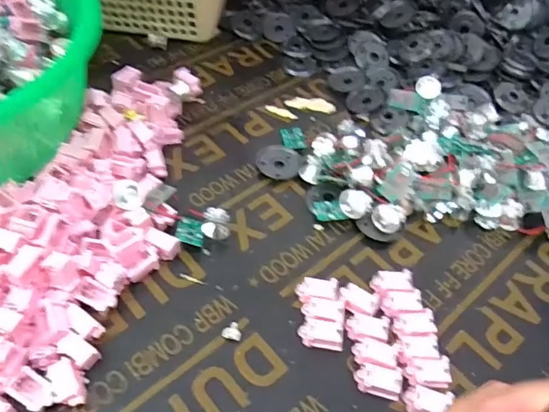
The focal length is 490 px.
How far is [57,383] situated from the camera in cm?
31.1

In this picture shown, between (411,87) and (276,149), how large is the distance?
186 mm

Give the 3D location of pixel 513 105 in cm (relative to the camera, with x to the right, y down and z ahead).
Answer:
(26.8, -11.2, 54.4)

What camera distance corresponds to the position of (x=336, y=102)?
0.54 meters

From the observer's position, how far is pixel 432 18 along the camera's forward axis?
0.58 meters

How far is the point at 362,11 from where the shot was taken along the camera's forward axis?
0.61 metres

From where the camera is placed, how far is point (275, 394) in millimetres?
333

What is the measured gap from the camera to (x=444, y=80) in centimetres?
55.0

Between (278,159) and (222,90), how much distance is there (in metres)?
0.12

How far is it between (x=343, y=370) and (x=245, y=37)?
43.1 cm

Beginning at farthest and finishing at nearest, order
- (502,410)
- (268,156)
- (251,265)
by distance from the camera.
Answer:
(268,156) > (251,265) > (502,410)

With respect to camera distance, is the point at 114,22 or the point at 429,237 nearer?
the point at 429,237

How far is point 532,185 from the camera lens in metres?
0.44

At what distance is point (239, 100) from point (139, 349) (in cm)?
29.3

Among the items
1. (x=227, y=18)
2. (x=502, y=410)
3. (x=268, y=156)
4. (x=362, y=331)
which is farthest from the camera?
(x=227, y=18)

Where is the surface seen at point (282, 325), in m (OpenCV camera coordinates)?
(0.006, 0.090, 0.367)

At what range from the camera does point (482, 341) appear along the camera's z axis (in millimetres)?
370

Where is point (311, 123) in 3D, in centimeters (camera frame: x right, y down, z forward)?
(3.9, -8.7, 50.9)

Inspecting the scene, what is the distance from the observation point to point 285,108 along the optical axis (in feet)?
1.72

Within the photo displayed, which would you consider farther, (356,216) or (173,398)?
(356,216)

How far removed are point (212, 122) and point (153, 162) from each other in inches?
3.60

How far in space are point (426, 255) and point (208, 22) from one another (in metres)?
0.36

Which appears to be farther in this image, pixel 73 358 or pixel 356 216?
pixel 356 216
